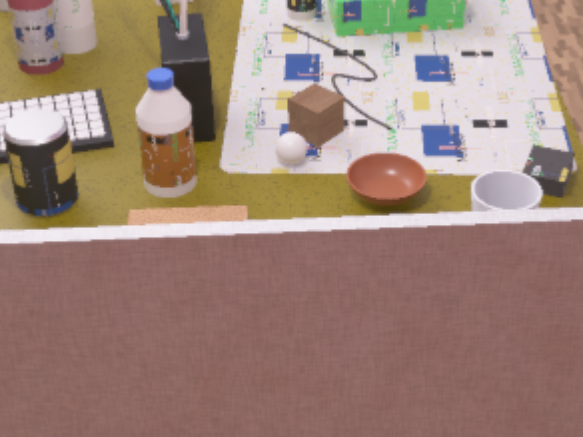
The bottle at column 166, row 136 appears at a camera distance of 1.39 m.
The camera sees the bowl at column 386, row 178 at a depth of 1.46 m.
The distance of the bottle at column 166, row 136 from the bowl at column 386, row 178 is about 0.28 m.
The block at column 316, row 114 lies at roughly 1.50 m from the camera.
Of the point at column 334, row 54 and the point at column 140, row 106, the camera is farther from the point at column 334, row 54.
